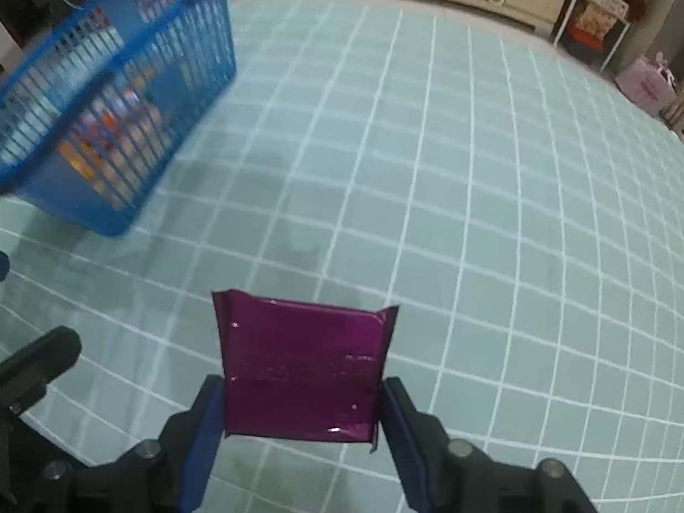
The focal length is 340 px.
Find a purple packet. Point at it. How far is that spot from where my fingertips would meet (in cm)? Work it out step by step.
Where the fingertips would meet: at (306, 389), depth ~ 12.9 cm
Purple packet: at (302, 365), depth ~ 11.3 cm
Ahead = object depth - fingertip depth = 11.3 - 12.9 = -1.6 cm
Right of the fingertips ~ -0.2 cm
Down from the fingertips ~ -1.3 cm
Straight-line distance = sqrt(ahead**2 + right**2 + down**2) = sqrt((-1.6)**2 + (-0.2)**2 + (-1.3)**2) = 2.1 cm
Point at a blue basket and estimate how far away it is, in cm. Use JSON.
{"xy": [87, 123], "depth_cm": 15.6}
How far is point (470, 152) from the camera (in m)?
0.241
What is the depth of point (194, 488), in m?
0.072
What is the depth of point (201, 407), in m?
0.093
